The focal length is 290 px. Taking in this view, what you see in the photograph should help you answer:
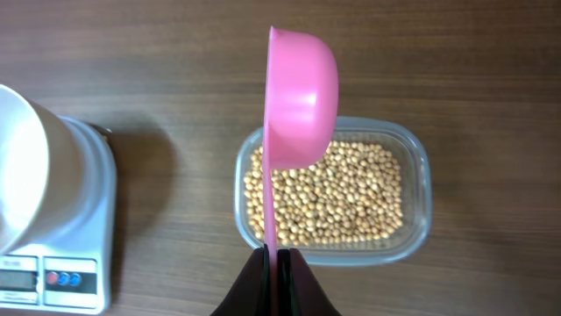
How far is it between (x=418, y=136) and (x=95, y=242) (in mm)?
367

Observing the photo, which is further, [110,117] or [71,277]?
[110,117]

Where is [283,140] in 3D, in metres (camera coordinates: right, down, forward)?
(0.002, -0.006, 0.109)

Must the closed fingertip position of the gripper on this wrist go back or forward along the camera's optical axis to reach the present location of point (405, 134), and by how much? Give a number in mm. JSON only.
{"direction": "forward", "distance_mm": 134}

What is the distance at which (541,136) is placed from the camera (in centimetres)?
28.2

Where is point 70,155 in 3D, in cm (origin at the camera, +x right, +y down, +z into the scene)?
(-20.0, -0.2, 27.2)

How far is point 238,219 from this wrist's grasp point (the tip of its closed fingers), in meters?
0.148

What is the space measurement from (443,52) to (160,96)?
327mm

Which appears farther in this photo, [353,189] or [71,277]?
[71,277]

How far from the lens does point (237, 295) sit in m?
0.062

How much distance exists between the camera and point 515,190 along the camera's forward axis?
27.9 cm

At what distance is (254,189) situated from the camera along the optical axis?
0.245m

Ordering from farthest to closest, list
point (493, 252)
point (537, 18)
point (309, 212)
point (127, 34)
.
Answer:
point (127, 34), point (537, 18), point (493, 252), point (309, 212)

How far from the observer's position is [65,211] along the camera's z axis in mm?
275

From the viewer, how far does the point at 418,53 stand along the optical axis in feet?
1.017

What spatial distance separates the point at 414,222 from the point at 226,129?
21.4 centimetres

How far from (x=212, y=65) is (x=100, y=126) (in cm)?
16.0

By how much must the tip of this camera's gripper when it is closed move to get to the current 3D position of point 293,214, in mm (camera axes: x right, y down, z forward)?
(14, 14, 151)

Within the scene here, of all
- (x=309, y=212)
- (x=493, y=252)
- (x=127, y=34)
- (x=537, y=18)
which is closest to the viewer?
(x=309, y=212)

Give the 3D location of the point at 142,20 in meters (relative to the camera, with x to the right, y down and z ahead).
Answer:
(-0.174, -0.176, 0.363)

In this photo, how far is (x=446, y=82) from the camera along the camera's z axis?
302mm

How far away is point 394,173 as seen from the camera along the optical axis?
263 mm

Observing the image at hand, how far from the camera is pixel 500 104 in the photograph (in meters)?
0.292

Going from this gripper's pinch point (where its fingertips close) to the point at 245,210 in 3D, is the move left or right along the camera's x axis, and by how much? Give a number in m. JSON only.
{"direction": "left", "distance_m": 0.027}

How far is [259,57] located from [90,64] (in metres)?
0.224

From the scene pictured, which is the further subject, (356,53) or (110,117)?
(110,117)

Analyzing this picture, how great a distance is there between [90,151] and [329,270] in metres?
0.286
